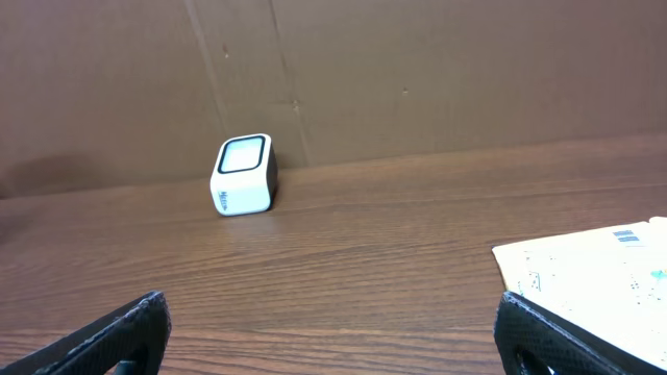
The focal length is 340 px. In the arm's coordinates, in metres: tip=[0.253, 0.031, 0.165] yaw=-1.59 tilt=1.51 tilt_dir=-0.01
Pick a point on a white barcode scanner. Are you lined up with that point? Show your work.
White barcode scanner: pixel (244, 178)
Spot straight below the gripper: below the picture
Offset right in the picture ≈ -0.157 m
Offset up in the picture ≈ 0.382 m
Picture right, in the arm's axes = (cos(yaw), sin(yaw)) = (cos(-1.59), sin(-1.59)) = (-0.019, -1.000)
Picture up, in the arm's axes = (-sin(yaw), cos(yaw)) = (1.000, -0.019)
Move = offset right × picture right + offset up × picture up = -0.157 × (-0.019, -1.000) + 0.382 × (1.000, -0.019) = (0.385, 0.150) m
Goal = tip + move = (0.253, 0.031) + (0.385, 0.150) = (0.638, 0.181) m
Distance to move = √(0.385² + 0.150²) = 0.413 m
Lined up (within 0.02 m)? 0.413 ≥ 0.02, so no
